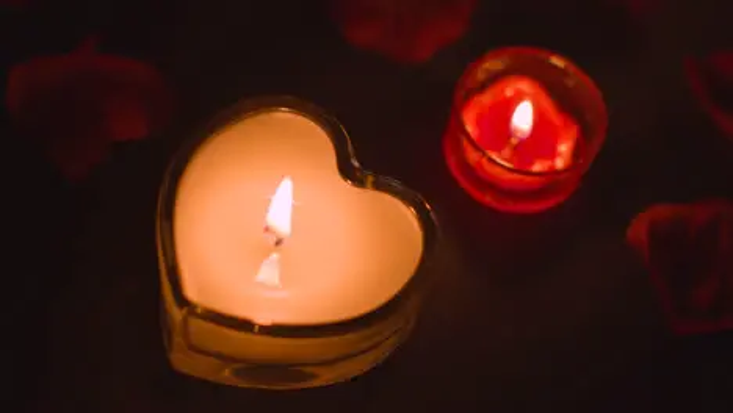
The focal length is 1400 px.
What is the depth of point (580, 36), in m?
0.439
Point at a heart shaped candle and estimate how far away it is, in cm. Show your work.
Pixel: (287, 252)
Opposite edges: (249, 102), (318, 384)
Size in pixels = √((318 − 249)² + (384 − 102)²) = 290 px
Physical size ≈ 7.7 cm
Depth = focal length × physical size ÷ size in pixels = 1400 × 7.7 ÷ 290 = 37.2 cm
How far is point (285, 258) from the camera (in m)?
0.380
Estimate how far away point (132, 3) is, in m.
0.428
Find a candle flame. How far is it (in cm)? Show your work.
Pixel: (281, 210)
Opposite edges: (278, 237), (285, 177)
Size in pixels = √((285 − 278)² + (237 − 177)²) = 60 px
Physical size ≈ 1.6 cm
Depth = focal length × physical size ÷ size in pixels = 1400 × 1.6 ÷ 60 = 37.3 cm
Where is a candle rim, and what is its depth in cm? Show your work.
Pixel: (342, 168)
Opposite edges: (163, 180), (433, 258)
Size in pixels = √((433 − 163)² + (258 − 180)²) = 281 px
Physical size ≈ 7.4 cm
Depth = focal length × physical size ÷ size in pixels = 1400 × 7.4 ÷ 281 = 36.9 cm
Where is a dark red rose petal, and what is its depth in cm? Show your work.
Pixel: (86, 105)
Opposite edges: (8, 108), (171, 102)
Size in pixels = √((171 − 8)² + (108 − 102)²) = 163 px
Physical size ≈ 4.7 cm
Depth = focal length × physical size ÷ size in pixels = 1400 × 4.7 ÷ 163 = 40.4 cm
